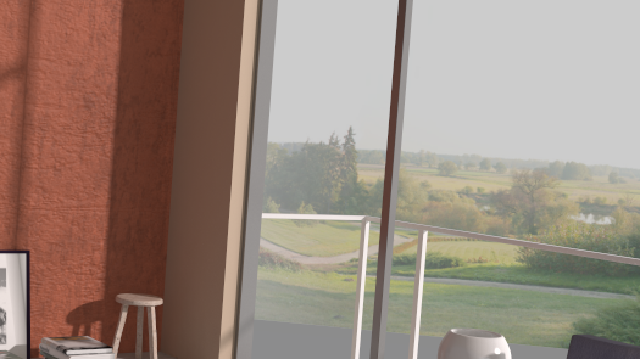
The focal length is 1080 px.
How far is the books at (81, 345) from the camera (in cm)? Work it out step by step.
Edge pixels: (41, 347), (109, 345)
Real size ≈ 32.8 cm
Size in the image = sqrt((109 - 41)^2 + (347 - 345)^2) = 68 px
Depth = focal length * real size / size in the image = 1080 * 32.8 / 68 = 520.9 cm
